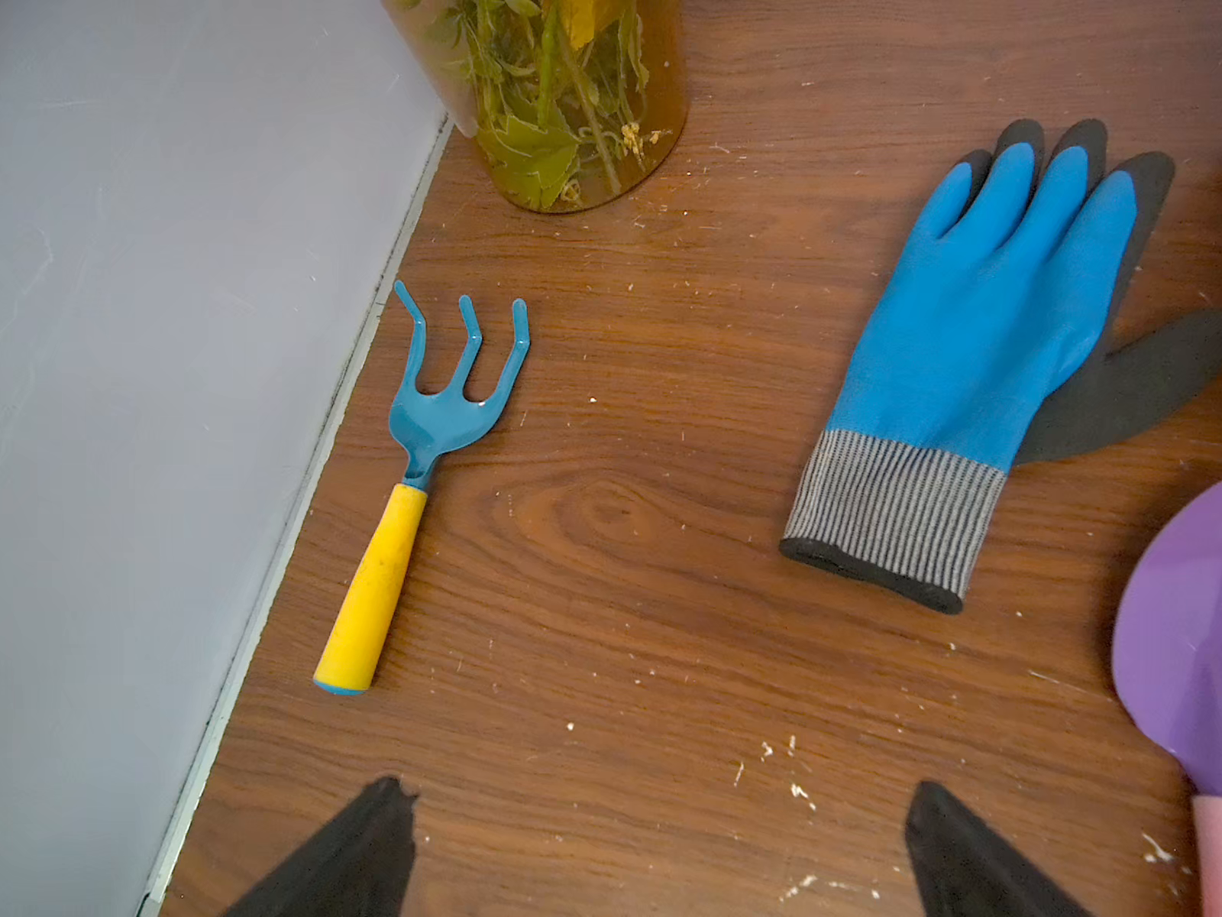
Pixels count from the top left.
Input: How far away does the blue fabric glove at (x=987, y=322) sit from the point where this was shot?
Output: About 23.8 cm.
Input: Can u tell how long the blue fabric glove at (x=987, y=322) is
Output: About 23.2 cm.
